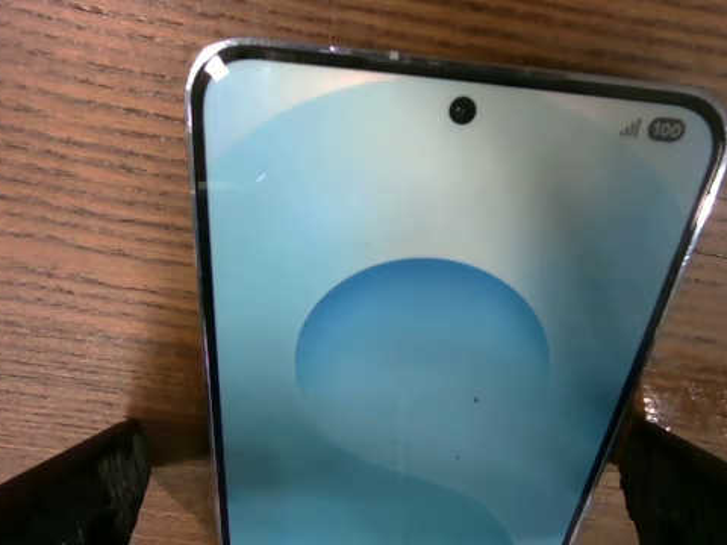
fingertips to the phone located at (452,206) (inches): 2.0
